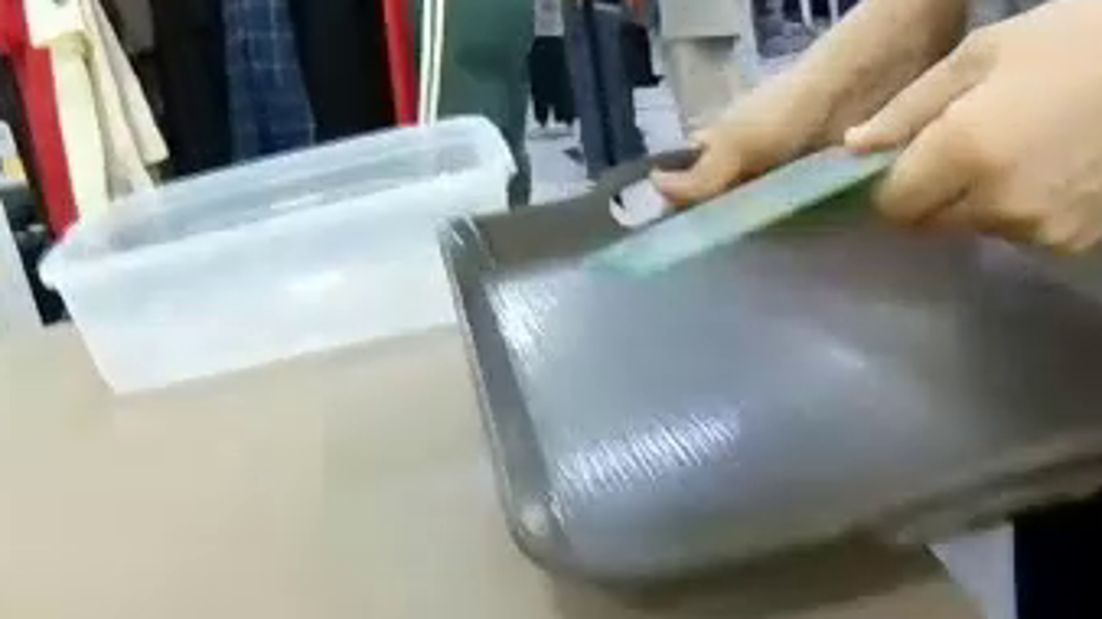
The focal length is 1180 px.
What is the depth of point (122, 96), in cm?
195.8
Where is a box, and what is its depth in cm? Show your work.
Location: (291, 255)
Edge pixels: (67, 303), (494, 210)
Apparent size = √((494 − 67)² + (303 − 210)²) = 437 px
True size ≈ 28.9 cm
Depth = focal length × true size ÷ apparent size = 1180 × 28.9 ÷ 437 = 78.0 cm
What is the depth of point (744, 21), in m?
3.070
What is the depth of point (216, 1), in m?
1.889
